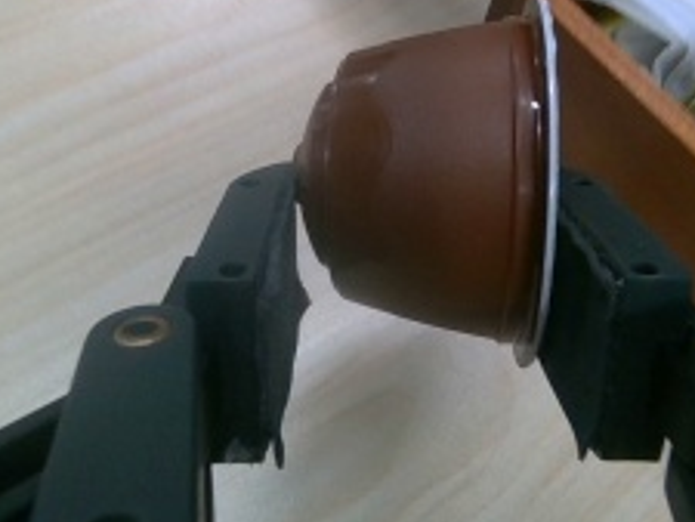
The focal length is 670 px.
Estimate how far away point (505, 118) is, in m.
0.085
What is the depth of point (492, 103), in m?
0.086
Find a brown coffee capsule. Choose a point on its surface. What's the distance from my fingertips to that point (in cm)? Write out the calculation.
Where the fingertips would meet: at (403, 220), depth ≈ 11.4 cm
Brown coffee capsule: at (433, 177), depth ≈ 8.6 cm
Ahead = object depth - fingertip depth = 8.6 - 11.4 = -2.8 cm
Right of the fingertips ≈ 0.2 cm
Down from the fingertips ≈ -0.7 cm
Total distance = sqrt(ahead^2 + right^2 + down^2) = sqrt((-2.8)^2 + 0.2^2 + (-0.7)^2) = 2.9 cm
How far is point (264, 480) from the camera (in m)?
0.151
